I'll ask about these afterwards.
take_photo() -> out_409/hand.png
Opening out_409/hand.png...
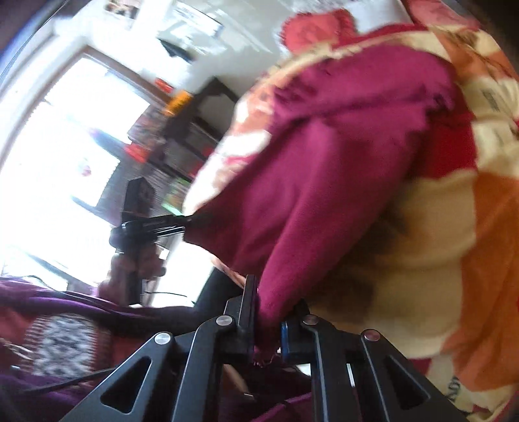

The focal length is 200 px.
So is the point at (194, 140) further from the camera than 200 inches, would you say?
nope
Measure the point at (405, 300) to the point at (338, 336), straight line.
~4.3 inches
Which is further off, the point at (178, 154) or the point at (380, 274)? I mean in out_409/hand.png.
the point at (178, 154)
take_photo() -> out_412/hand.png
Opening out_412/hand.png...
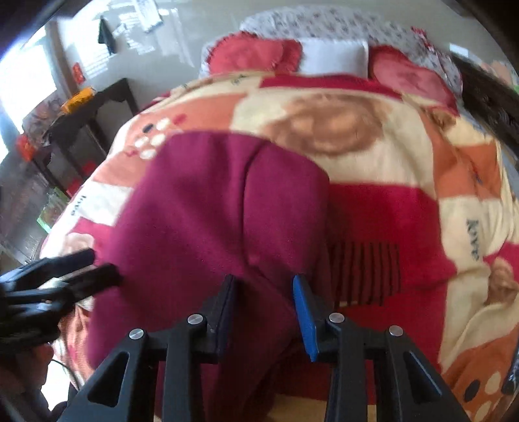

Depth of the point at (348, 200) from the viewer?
~7.6 inches
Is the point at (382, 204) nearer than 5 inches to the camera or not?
nope
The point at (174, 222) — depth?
~5.7 inches
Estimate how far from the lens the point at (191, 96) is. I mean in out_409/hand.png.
~59.0 inches
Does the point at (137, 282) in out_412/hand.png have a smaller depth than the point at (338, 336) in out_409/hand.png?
nope
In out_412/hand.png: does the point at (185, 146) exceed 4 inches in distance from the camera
yep
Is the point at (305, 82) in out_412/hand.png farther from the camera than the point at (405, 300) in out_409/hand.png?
yep
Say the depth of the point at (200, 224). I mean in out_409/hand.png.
~11.4 inches
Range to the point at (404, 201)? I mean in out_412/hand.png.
~6.8 inches
